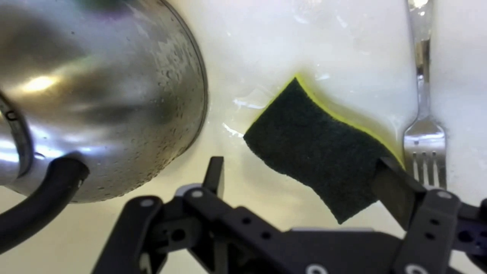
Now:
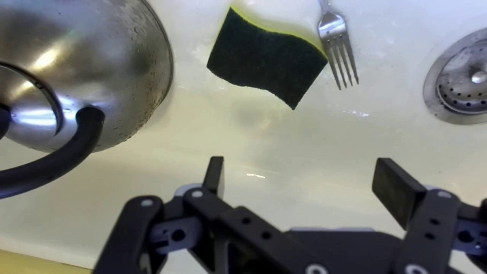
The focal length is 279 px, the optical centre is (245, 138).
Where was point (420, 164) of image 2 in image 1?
out of view
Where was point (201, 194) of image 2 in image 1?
on the gripper
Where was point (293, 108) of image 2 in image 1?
[339, 222]
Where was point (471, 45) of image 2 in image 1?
out of view
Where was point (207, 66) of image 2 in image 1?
[244, 137]
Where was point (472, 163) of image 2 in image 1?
out of view
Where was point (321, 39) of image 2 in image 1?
[404, 148]
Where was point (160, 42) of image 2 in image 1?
[196, 92]
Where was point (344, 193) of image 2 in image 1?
out of view
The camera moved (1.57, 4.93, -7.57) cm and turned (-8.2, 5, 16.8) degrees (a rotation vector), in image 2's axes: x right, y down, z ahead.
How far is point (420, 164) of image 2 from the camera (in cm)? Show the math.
In image 1: out of view, so can't triangulate
Estimated depth ≈ 36.4 cm
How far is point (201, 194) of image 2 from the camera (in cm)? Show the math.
In image 1: it moves with the camera, so can't triangulate
Estimated depth ≈ 11.4 cm
